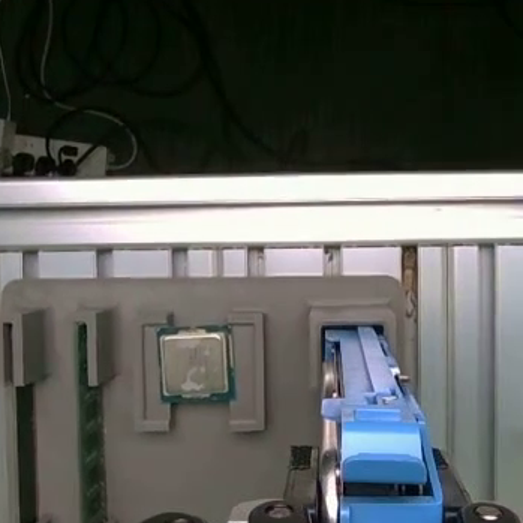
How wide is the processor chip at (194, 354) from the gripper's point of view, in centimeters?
Somewhere near 3.5 centimeters.

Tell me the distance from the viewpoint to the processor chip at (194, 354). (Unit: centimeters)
Around 28.9 centimeters.

